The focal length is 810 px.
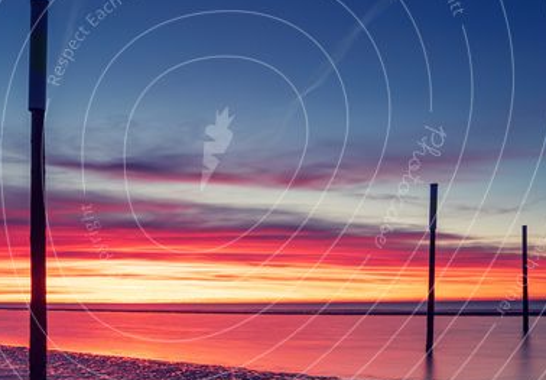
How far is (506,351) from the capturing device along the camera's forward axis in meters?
40.9

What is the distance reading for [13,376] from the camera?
2375 cm

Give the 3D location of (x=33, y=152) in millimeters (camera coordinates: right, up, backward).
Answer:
(-4009, 627, -13323)

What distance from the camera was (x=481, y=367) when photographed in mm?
31378

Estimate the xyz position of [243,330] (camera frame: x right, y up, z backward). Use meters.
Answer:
(-2.34, -10.83, -62.57)

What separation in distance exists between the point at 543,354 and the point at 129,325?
39026mm

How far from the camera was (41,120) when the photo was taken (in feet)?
43.7

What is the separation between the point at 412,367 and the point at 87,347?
51.8 feet

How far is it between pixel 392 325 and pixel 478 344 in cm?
2515

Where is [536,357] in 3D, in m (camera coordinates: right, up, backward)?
(11.85, -7.58, -37.59)

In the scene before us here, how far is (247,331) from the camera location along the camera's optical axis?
6025 centimetres

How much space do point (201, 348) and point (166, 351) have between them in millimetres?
4092

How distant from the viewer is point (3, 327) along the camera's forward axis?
58517 mm

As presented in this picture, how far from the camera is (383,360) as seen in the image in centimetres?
3396

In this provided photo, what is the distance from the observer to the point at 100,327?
6246 cm

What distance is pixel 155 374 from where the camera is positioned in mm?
25245
